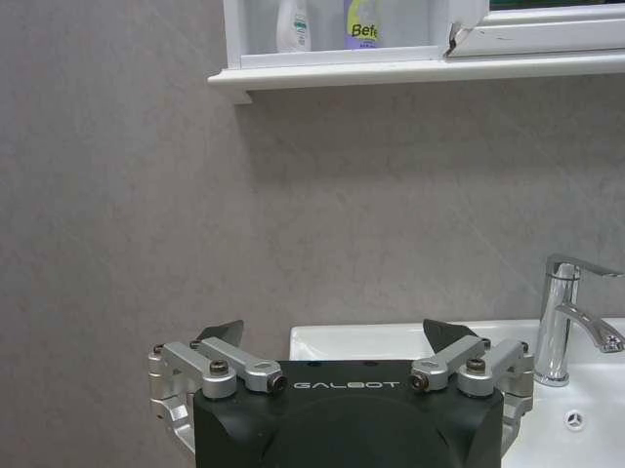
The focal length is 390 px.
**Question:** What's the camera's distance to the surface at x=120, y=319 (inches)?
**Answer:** 26.1

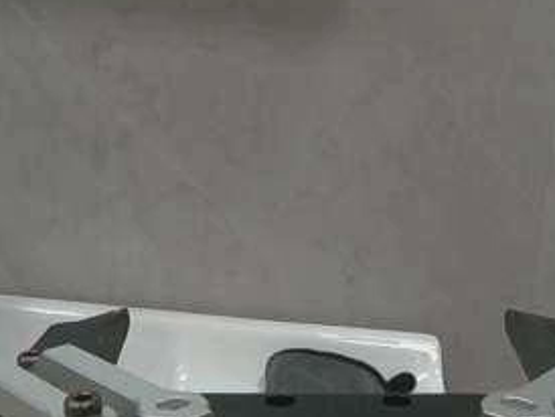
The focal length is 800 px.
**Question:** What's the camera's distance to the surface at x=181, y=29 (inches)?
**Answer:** 25.3

